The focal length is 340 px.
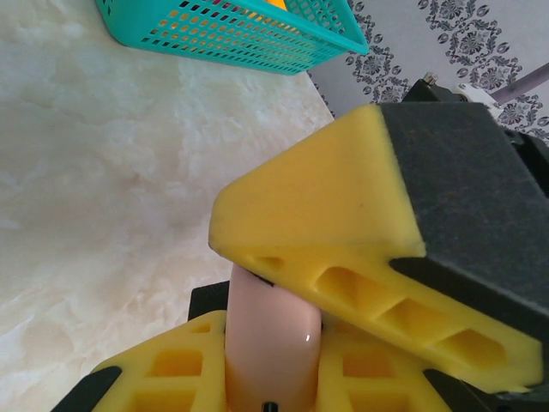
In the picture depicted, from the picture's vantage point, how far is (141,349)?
0.241 feet

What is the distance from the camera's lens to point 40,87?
22.4 centimetres

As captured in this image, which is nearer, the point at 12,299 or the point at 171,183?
the point at 12,299

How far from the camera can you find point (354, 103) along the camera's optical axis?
0.602m

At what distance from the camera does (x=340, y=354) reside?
2.84 inches

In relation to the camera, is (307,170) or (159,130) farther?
(159,130)

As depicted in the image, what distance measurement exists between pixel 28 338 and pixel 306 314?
172 mm

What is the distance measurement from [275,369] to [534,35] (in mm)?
585

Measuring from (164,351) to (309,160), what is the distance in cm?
5.1

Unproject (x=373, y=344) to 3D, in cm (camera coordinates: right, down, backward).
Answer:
(2.4, 3.1, -7.5)

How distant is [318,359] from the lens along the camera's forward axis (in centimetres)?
7.3

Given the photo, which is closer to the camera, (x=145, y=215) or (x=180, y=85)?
(x=145, y=215)

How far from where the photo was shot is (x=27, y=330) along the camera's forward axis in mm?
171

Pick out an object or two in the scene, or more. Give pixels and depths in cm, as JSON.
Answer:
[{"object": "pale pink case", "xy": [273, 330], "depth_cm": 6.4}]

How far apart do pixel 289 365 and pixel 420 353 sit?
0.025 m

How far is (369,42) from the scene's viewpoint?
0.555 m

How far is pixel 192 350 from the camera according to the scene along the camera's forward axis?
0.240 ft

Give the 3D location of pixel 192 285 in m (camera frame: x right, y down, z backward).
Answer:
(-0.056, 0.056, -0.248)
